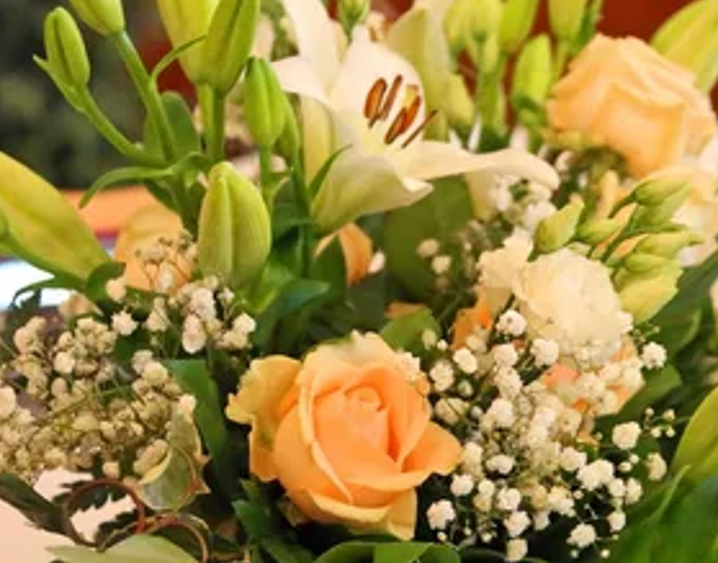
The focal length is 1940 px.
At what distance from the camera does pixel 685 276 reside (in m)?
0.74

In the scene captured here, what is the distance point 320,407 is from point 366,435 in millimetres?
16

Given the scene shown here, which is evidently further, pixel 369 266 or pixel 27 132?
pixel 27 132

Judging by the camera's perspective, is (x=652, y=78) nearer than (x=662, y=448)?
No

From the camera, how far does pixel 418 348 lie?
653 millimetres

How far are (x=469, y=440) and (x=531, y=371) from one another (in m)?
0.03

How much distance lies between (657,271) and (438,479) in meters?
0.10

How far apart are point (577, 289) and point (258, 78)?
12 cm

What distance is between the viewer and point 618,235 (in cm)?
64

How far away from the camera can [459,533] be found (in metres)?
0.59

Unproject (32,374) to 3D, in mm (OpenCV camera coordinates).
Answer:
(-103, 29, 611)

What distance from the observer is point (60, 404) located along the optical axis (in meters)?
0.60

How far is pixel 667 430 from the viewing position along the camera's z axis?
612 millimetres

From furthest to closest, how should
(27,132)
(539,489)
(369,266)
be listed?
(27,132)
(369,266)
(539,489)

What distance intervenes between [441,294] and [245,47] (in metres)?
0.16

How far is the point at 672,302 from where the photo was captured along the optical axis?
735mm

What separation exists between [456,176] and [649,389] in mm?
135

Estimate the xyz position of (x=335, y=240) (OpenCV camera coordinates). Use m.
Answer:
(-0.01, -0.01, 0.70)

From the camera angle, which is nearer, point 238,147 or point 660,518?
point 660,518

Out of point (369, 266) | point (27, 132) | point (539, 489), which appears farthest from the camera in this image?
point (27, 132)

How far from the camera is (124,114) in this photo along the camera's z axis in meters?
3.34

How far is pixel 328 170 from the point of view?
2.09 feet

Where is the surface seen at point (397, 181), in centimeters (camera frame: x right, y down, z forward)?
(1, -3, 64)
